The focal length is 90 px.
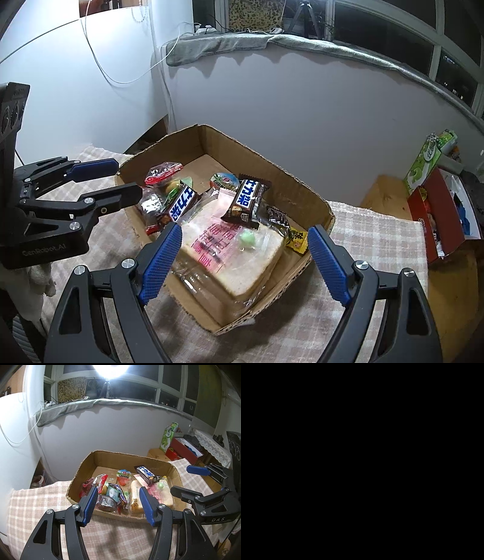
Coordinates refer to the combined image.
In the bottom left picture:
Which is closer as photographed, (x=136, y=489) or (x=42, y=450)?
(x=136, y=489)

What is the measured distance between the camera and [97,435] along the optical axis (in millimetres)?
617

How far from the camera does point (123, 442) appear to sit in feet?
2.41

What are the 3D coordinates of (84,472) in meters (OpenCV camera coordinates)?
(-0.092, 0.022, 0.238)

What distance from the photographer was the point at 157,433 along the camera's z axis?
30.81 inches

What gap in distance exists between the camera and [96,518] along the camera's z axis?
7.35 inches

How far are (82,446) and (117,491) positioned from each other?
0.54 m

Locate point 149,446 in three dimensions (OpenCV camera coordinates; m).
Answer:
(0.304, -0.182, 0.864)

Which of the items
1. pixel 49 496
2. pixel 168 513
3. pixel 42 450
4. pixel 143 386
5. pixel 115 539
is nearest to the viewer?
pixel 168 513

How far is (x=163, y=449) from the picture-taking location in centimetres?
88.3

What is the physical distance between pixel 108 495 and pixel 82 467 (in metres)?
0.10

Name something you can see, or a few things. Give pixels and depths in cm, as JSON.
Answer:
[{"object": "cardboard box", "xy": [129, 459], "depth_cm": 27.5}]

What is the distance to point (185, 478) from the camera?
0.30 m

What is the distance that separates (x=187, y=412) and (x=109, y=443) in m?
2.14

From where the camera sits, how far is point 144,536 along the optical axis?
159 millimetres

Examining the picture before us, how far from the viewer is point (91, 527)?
0.17 m

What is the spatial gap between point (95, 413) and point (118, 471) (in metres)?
0.45
